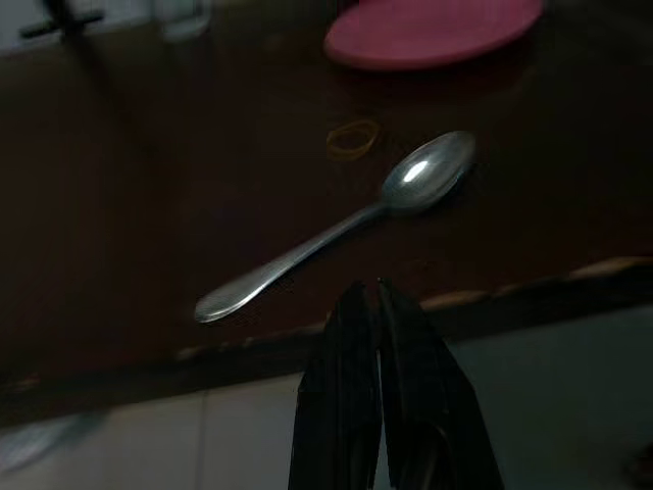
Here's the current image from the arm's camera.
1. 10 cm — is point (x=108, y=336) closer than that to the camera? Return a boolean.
False
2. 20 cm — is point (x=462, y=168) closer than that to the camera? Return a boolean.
False
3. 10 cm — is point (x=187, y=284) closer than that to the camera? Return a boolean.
False
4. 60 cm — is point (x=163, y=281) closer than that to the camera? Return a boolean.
True
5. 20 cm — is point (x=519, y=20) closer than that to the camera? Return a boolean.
False
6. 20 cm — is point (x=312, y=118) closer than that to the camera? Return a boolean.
False
